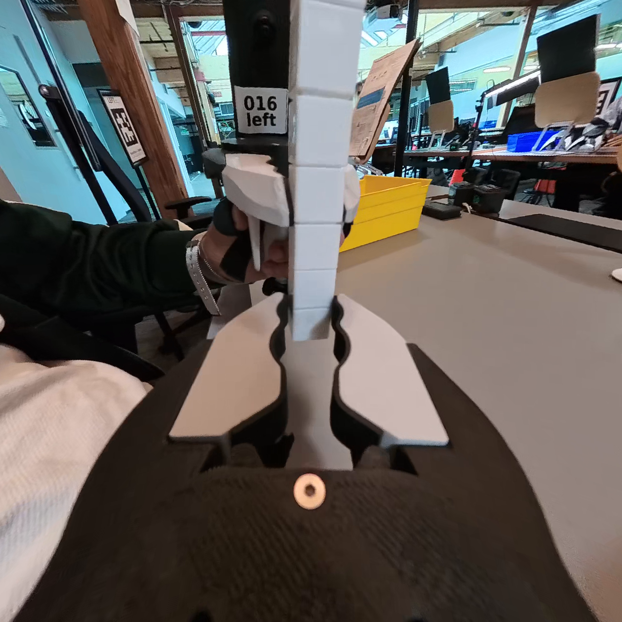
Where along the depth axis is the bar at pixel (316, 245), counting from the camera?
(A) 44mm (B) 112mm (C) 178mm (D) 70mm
B
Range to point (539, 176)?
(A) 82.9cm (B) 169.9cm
B
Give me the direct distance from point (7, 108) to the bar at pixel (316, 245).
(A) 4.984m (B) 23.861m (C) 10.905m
A
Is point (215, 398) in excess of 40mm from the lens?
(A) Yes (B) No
A
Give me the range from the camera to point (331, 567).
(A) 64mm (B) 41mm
B
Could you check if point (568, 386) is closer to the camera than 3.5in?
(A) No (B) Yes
A
